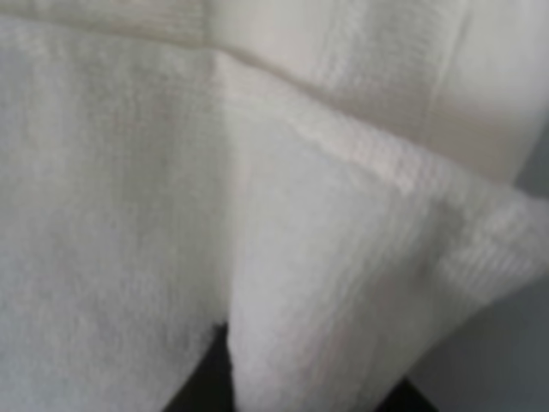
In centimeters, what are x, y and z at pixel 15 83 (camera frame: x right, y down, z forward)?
(-5.4, -2.6, 11.0)

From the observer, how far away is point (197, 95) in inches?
4.22

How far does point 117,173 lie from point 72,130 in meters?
0.013

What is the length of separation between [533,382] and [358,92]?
75 millimetres

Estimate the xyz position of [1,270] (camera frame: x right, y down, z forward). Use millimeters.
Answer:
(-62, 14, 118)

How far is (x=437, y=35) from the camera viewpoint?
0.319 ft

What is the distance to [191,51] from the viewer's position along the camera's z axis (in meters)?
0.106

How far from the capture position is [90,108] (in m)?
0.108

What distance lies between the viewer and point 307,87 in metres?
0.100

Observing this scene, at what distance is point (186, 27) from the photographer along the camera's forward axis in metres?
0.105

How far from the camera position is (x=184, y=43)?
105 millimetres

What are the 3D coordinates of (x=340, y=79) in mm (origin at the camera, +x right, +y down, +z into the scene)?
(12, -24, 98)

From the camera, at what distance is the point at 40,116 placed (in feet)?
0.362

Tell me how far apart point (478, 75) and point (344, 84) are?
0.025 m

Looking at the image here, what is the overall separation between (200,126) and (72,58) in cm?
2.9

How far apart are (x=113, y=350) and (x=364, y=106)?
78 mm

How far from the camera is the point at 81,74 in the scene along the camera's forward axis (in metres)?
0.107

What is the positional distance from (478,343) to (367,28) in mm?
71
